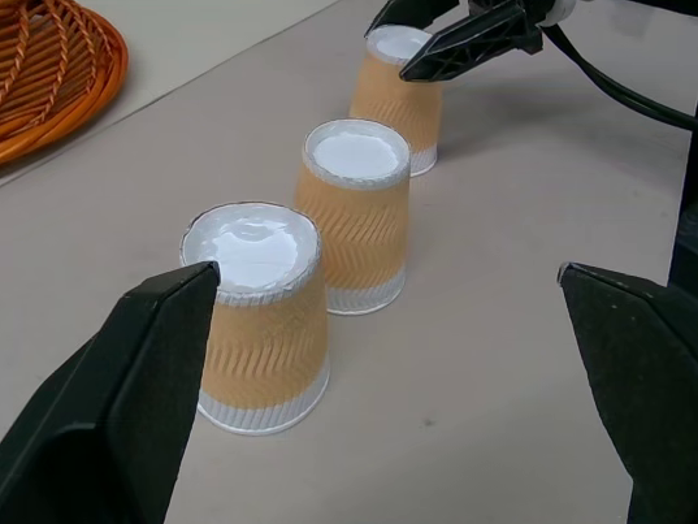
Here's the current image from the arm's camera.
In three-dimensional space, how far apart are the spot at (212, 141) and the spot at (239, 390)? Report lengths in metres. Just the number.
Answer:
0.22
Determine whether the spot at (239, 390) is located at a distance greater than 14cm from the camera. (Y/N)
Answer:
Y
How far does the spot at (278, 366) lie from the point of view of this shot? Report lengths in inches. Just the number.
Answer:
8
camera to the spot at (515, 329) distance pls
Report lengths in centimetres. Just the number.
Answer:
28
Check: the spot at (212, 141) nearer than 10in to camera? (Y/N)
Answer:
N
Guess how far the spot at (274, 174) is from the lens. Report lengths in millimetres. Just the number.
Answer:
347
